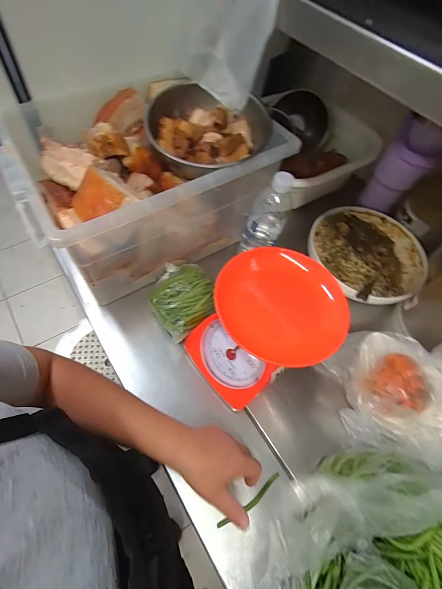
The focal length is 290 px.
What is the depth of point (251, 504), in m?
0.390
